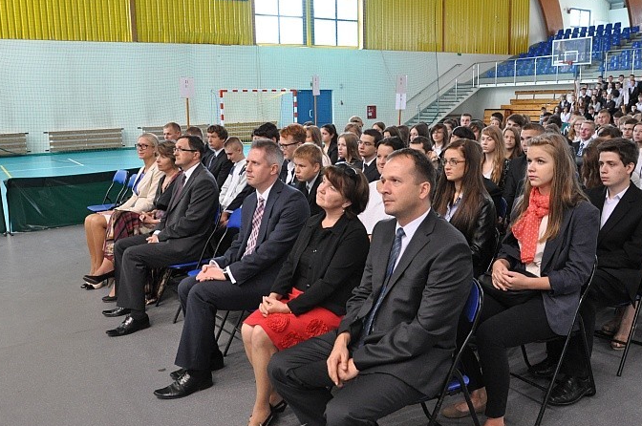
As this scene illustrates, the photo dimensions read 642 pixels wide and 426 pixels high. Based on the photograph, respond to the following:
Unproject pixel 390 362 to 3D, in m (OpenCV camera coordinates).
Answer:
(0.29, 0.62, 2.31)

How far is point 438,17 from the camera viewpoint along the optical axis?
2127cm

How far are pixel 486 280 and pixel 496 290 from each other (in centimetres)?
18

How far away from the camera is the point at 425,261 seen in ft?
7.63

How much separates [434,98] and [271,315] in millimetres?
20531

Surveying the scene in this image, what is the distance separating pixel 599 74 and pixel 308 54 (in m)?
10.1

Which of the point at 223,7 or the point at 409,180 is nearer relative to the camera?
the point at 409,180

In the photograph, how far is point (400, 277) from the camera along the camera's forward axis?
2394 millimetres

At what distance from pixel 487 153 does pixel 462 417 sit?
107 inches

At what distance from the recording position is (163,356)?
12.7 ft

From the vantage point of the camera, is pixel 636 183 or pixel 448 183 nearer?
pixel 448 183

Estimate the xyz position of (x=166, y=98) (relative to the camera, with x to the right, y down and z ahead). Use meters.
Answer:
(-4.81, -3.56, 17.20)

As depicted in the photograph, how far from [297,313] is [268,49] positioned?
16.4 meters

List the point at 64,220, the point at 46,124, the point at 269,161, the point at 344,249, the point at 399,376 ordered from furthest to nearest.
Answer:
the point at 46,124 > the point at 64,220 > the point at 269,161 > the point at 344,249 > the point at 399,376

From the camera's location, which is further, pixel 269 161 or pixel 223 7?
pixel 223 7

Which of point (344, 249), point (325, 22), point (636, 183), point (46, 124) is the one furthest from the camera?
point (325, 22)

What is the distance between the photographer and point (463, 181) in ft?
11.5

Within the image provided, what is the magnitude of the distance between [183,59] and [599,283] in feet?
51.6

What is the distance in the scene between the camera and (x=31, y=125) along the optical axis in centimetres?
1590

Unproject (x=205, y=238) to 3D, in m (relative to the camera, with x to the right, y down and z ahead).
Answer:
(-0.93, 0.20, 4.48)

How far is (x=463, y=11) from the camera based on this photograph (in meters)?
21.8

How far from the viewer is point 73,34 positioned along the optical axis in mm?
15546

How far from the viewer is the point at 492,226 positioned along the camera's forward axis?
3.43 meters
